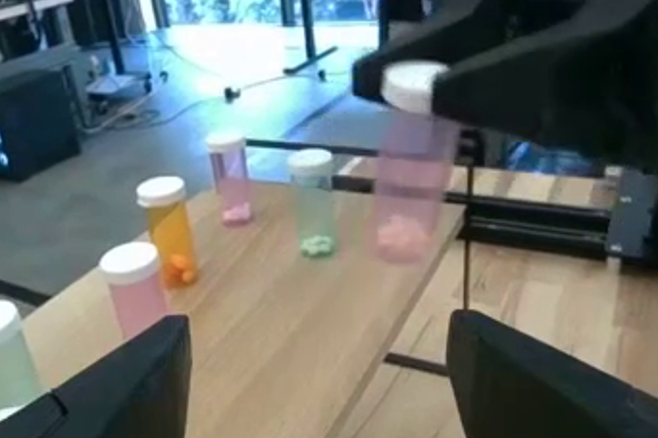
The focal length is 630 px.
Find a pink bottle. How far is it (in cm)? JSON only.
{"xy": [131, 262], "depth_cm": 28.1}
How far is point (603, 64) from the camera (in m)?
0.182
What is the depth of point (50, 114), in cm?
323.2
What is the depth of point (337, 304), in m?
0.336
